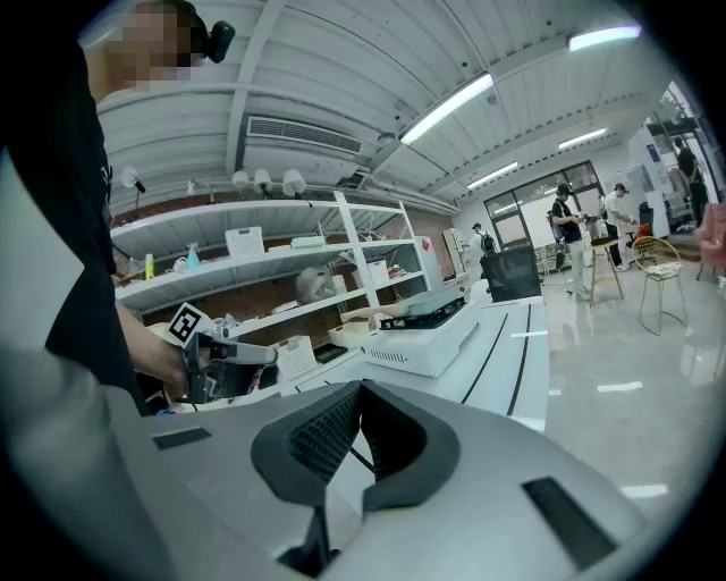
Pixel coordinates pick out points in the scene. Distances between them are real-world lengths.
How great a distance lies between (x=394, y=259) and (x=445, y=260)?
92.09 inches

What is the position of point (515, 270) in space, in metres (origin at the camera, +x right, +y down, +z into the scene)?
(1.339, -0.203, 1.220)

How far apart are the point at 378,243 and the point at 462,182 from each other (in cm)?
365.5

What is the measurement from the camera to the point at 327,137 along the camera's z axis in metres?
1.433

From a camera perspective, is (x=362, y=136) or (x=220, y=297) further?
(x=362, y=136)

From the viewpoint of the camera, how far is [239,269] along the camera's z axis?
3.457 ft

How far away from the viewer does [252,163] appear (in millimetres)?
1324

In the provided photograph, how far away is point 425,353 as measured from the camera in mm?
311

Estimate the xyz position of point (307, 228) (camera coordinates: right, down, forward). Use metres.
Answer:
(-0.620, -0.718, 1.777)

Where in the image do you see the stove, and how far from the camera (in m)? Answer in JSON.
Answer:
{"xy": [430, 344], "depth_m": 0.318}

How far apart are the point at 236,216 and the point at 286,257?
1.770 ft

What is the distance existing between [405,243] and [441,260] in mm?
2489

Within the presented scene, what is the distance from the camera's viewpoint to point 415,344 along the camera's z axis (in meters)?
0.337

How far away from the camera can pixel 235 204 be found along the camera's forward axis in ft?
3.117

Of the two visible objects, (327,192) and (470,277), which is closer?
(327,192)

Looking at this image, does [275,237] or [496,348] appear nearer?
[496,348]

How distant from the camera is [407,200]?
3119 millimetres

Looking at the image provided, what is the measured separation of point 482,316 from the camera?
0.553m
